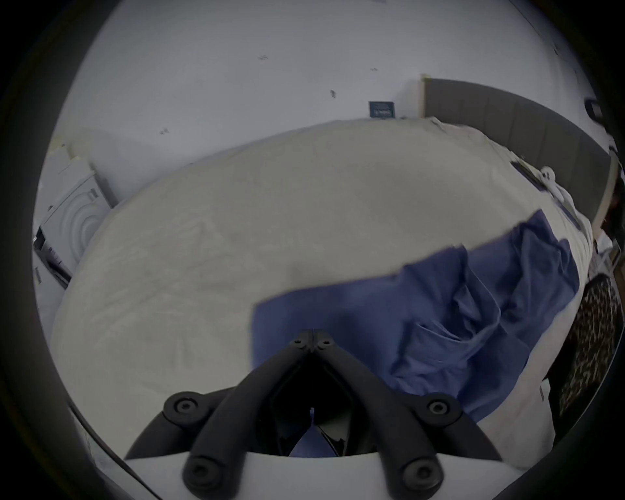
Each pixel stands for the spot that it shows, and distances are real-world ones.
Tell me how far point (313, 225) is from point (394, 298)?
141 millimetres

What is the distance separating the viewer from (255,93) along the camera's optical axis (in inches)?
27.66

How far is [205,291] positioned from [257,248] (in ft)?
0.275

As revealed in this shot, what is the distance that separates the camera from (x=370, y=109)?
869mm

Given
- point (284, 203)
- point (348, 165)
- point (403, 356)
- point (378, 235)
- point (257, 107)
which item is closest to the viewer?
point (403, 356)

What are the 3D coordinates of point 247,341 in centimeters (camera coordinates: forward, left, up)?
(14.7, 5.9, -8.2)

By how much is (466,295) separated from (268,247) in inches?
8.90

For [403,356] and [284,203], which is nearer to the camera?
[403,356]

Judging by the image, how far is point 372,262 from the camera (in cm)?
19.2

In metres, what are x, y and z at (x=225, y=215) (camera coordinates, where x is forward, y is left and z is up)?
(0.293, 0.152, 0.060)

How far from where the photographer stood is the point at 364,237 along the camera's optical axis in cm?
21.8

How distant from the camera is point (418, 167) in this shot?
332 millimetres

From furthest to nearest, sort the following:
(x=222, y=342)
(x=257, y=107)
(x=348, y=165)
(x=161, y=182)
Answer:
(x=257, y=107) → (x=161, y=182) → (x=348, y=165) → (x=222, y=342)

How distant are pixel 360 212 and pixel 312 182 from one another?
5.01 inches

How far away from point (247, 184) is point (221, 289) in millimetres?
262

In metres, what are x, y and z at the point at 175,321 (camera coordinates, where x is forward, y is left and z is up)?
(0.165, 0.159, -0.082)

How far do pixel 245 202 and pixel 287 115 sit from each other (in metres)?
0.834

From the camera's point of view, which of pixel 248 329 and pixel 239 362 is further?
pixel 248 329

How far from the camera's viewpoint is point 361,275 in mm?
182

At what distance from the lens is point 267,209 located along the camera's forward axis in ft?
0.930

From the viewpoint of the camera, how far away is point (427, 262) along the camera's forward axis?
15.6 cm

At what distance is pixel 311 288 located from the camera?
0.574 feet

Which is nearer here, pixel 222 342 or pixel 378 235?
pixel 222 342
